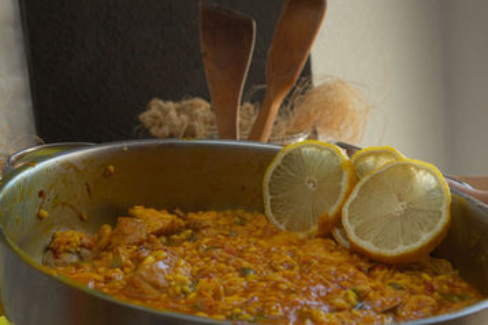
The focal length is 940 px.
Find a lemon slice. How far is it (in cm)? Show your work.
Pixel: (398, 212)
Edge pixels: (351, 246), (443, 179)
Size in the image = sqrt((443 - 351)**2 + (246 - 179)**2) = 114 px
True size ~ 7.4 cm
Distance from the camera = focal length * true size / size in the image = 940 * 7.4 / 114 = 61.0 cm
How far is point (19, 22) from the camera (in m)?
0.952
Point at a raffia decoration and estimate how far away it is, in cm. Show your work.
Pixel: (293, 116)
Edge pixels: (140, 119), (367, 108)
Size in the image = sqrt((367 - 140)**2 + (119 - 108)**2) = 227 px
True size ~ 23.2 cm
Distance from the camera = focal length * true size / size in the image = 940 * 23.2 / 227 = 96.1 cm
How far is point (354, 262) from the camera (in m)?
0.616
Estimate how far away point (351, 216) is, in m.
0.626
